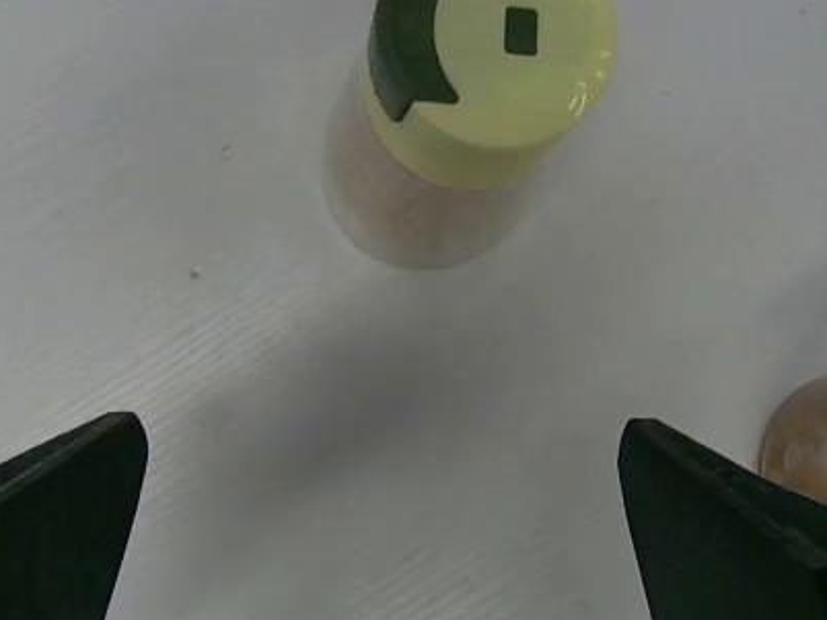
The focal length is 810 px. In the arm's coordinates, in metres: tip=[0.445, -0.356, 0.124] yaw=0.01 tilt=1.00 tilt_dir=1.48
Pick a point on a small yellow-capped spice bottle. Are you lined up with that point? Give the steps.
Small yellow-capped spice bottle: at (470, 64)
Going straight down, the gripper lands at: (341, 433)
Gap right in the image ≈ 0.014 m
Gap up in the image ≈ 0.066 m
Image right, in the arm's axes = (cos(yaw), sin(yaw)) = (cos(0.01), sin(0.01)) = (1.000, 0.010)
Image up, in the arm's axes = (-sin(yaw), cos(yaw)) = (-0.010, 1.000)
Move = gap right × image right + gap up × image up = 0.014 × (1.000, 0.010) + 0.066 × (-0.010, 1.000) = (0.013, 0.066) m
New position = tip + move = (0.445, -0.356) + (0.013, 0.066) = (0.458, -0.290) m
Length of the move = √(0.013² + 0.066²) = 0.067 m
Lined up (within 0.02 m)? 0.067 ≥ 0.02, so no
